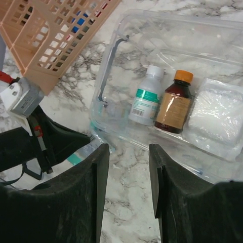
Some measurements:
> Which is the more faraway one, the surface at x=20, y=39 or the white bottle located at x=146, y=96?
the surface at x=20, y=39
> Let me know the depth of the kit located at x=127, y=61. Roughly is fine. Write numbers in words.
forty centimetres
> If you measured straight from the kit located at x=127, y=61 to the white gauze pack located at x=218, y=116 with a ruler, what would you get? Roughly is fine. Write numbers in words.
twenty-one centimetres
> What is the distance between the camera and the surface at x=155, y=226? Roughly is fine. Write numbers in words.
thirty-six centimetres
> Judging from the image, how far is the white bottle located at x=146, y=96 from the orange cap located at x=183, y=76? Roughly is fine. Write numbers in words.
seven centimetres
